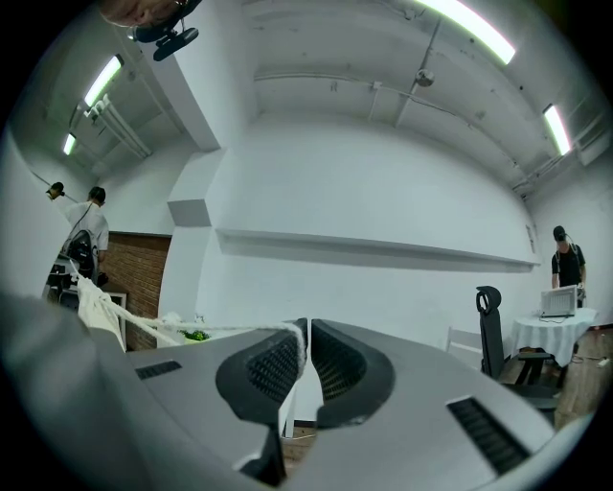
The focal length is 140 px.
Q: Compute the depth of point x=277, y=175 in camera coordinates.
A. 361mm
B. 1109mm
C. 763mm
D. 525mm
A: B. 1109mm
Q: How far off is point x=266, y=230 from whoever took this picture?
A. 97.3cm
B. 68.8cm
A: A. 97.3cm
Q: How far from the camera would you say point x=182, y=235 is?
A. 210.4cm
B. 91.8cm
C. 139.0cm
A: B. 91.8cm
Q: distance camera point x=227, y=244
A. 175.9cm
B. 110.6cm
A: B. 110.6cm
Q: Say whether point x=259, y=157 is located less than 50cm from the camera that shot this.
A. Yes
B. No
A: B. No
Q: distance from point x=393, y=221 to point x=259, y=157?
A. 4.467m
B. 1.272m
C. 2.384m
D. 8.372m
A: B. 1.272m
